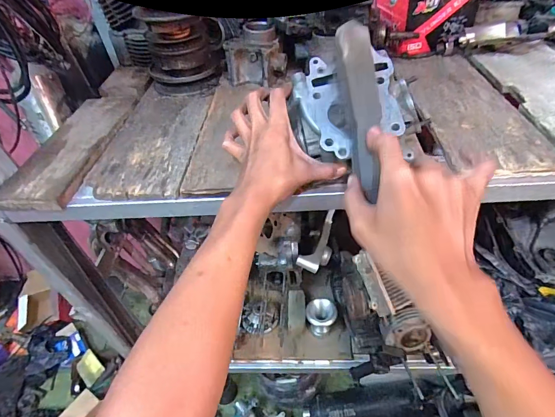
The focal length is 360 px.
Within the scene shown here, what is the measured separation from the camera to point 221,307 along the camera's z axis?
0.974 feet

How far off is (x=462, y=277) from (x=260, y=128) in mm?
259

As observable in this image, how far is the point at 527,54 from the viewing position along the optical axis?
70.3 centimetres

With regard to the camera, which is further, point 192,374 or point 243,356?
point 243,356

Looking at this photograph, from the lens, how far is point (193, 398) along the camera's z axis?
0.255 metres

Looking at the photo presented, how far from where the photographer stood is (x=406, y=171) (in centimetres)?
26.5

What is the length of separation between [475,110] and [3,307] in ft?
6.368

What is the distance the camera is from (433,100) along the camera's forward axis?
0.623m

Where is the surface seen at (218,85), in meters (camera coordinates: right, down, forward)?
(-0.117, -0.242, 0.703)

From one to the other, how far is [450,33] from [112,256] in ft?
2.935

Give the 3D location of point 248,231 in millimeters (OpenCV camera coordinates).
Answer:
(-29, 23, 354)

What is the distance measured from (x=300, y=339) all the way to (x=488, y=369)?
2.369 ft

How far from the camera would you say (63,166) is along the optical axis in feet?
1.770

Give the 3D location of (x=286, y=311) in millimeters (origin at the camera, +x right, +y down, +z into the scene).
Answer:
(23, 273, 941)

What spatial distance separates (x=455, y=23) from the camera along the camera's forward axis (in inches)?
29.33

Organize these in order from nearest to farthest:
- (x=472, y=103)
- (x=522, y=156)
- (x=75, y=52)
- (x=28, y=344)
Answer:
(x=522, y=156), (x=472, y=103), (x=75, y=52), (x=28, y=344)

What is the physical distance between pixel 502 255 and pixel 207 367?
0.905 m

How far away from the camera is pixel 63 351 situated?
1388 mm

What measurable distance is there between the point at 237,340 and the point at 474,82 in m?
0.787

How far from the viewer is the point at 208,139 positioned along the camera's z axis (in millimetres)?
571

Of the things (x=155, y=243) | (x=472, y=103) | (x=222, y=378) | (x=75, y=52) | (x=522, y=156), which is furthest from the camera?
(x=155, y=243)

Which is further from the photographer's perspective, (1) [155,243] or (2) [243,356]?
(1) [155,243]
